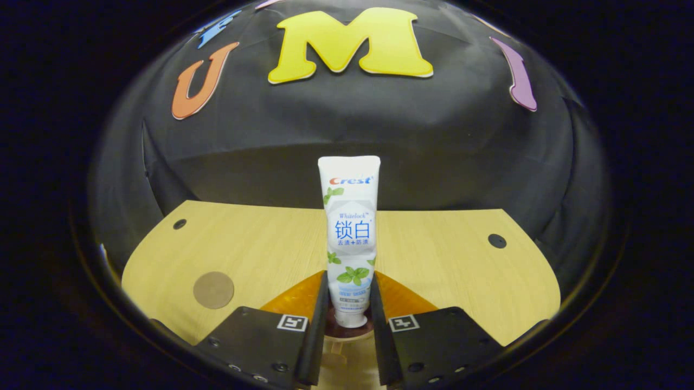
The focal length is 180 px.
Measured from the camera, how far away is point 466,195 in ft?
1.307

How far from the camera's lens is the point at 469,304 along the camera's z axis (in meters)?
0.166

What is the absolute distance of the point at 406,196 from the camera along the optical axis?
0.424 m

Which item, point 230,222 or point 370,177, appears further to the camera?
point 230,222

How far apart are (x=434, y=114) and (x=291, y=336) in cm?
42.2

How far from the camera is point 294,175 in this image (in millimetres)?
420

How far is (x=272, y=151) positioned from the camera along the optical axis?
382 mm

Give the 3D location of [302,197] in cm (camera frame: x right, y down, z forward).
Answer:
(-10.7, -4.2, 45.9)

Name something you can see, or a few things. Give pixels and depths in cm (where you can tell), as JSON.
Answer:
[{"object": "toothpaste", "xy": [349, 239], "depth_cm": 12.0}, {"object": "dark cup", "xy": [347, 331]}]

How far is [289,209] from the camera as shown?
1.340ft

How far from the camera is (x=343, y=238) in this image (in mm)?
120

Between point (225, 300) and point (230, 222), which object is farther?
point (230, 222)

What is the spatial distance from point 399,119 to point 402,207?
0.248 m

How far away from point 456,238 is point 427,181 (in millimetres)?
173

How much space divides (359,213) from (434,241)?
0.239 meters

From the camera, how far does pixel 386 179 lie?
1.311 feet

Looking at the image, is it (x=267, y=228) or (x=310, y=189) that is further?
(x=310, y=189)

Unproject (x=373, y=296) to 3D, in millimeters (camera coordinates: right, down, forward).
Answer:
(21, 67, 110)
